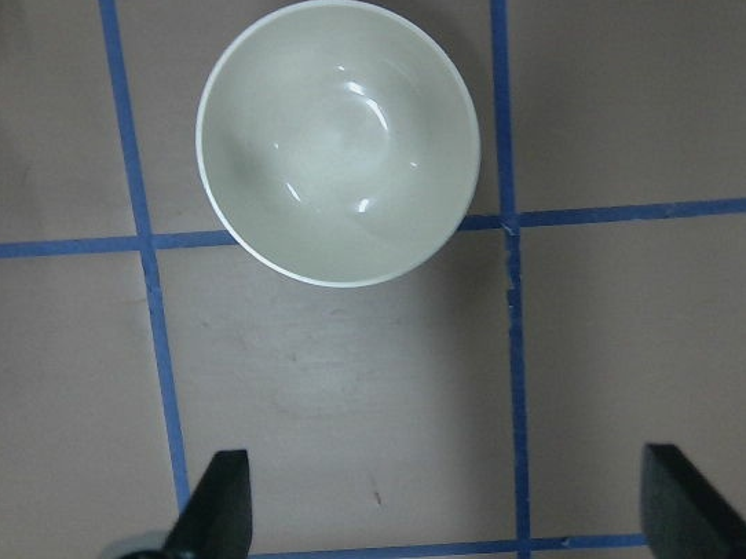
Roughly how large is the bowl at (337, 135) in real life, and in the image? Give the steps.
True size: about 15.7 cm
Edge pixels: (235, 40), (440, 245)
Size in pixels = sqrt((440 - 235)^2 + (245 - 40)^2) = 290 px
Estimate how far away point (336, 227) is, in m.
0.41
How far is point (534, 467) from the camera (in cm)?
45.1
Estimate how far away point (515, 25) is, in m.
0.39
